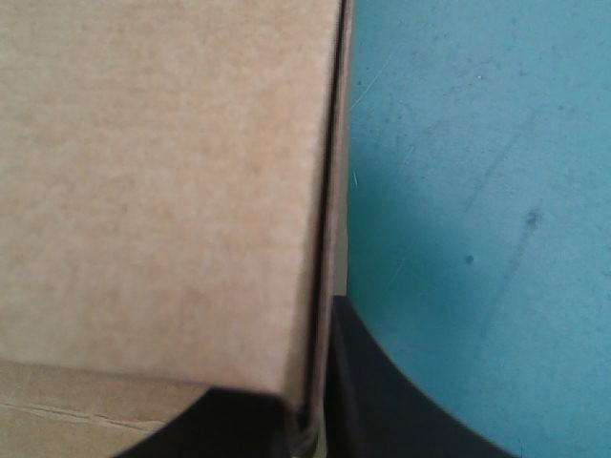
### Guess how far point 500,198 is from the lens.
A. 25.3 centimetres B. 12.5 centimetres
A.

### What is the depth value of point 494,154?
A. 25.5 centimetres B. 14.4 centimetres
A.

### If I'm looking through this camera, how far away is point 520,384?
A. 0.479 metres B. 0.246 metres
B.

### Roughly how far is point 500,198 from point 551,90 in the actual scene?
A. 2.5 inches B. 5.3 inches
A.

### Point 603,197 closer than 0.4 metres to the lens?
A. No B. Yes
B.

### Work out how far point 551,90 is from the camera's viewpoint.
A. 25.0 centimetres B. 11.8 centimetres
A.

